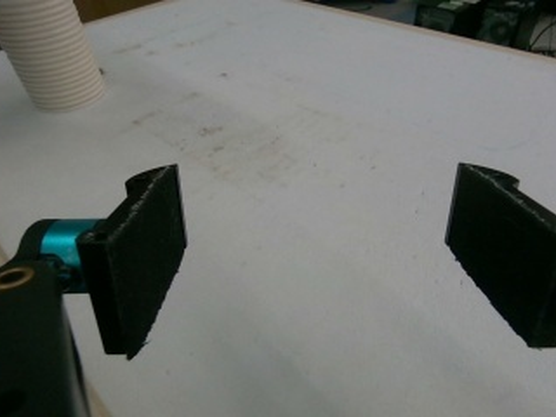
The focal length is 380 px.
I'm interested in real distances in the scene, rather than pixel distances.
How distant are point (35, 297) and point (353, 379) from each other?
0.490ft

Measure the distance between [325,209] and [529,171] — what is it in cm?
15.7

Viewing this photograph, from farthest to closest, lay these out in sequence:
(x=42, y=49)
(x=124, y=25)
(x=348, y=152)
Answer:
(x=124, y=25) > (x=42, y=49) > (x=348, y=152)

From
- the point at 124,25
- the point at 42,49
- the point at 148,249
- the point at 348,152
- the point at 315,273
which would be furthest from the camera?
the point at 124,25

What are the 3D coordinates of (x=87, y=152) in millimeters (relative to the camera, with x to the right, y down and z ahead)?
(-162, -48, 324)

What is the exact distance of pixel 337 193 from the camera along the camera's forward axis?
26.7 centimetres

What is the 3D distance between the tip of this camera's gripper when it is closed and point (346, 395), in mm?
99

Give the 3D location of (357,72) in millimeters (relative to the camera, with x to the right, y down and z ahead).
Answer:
(86, -149, 409)

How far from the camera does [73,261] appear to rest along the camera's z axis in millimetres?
81

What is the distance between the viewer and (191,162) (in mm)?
305

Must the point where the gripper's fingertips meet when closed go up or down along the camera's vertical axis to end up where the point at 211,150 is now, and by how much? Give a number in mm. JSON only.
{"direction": "up", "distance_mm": 55}

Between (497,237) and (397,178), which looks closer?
(497,237)

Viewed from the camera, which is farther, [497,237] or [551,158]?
[551,158]

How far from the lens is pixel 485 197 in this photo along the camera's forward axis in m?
0.093

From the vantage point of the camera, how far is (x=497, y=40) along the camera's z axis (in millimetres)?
1510

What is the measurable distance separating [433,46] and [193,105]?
0.299 m

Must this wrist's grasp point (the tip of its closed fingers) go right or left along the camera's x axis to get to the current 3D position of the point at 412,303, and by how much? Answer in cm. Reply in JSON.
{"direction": "right", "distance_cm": 6.1}

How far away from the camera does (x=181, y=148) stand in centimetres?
31.9

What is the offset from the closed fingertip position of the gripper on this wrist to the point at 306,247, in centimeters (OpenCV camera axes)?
(0.6, 1.8, 12.1)

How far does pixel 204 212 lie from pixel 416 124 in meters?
0.199

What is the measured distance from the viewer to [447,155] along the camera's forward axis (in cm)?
29.3

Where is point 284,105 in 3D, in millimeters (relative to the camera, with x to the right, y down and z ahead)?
(6, -100, 364)

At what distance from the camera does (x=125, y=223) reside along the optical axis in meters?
0.078

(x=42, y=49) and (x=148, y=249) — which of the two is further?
(x=42, y=49)

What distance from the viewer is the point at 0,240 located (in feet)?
0.829

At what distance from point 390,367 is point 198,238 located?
0.135 m

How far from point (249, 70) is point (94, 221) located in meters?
0.377
